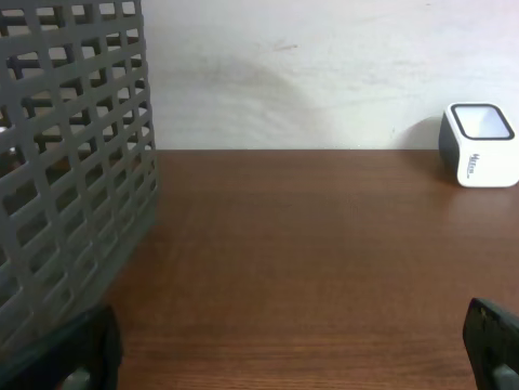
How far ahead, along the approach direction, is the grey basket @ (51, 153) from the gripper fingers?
14.6 cm
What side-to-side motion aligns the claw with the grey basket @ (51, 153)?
15.9 cm left
